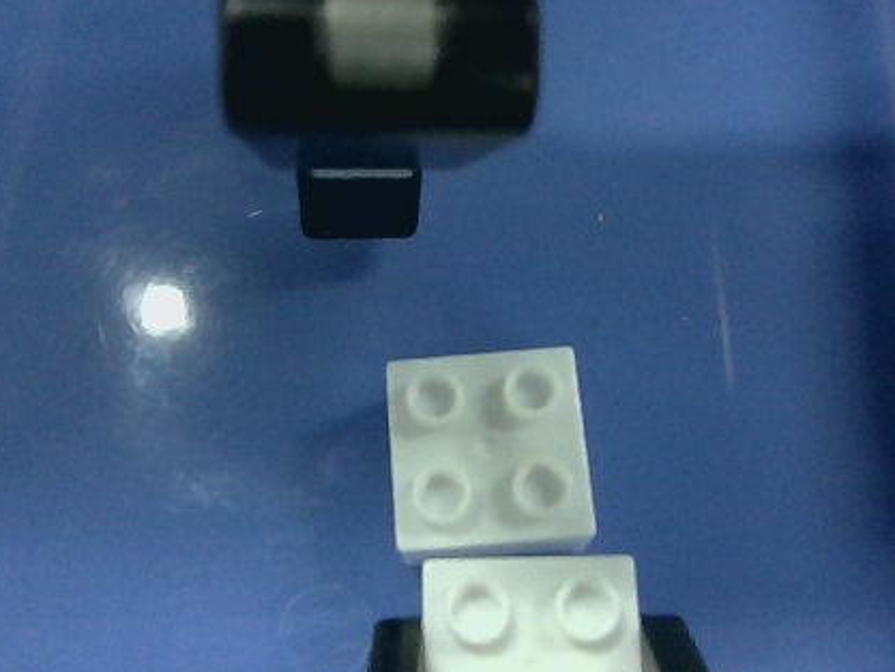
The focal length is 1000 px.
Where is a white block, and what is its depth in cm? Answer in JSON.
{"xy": [486, 428], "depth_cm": 16.2}
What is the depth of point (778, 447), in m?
0.18
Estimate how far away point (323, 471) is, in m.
0.18
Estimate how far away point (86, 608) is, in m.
0.17
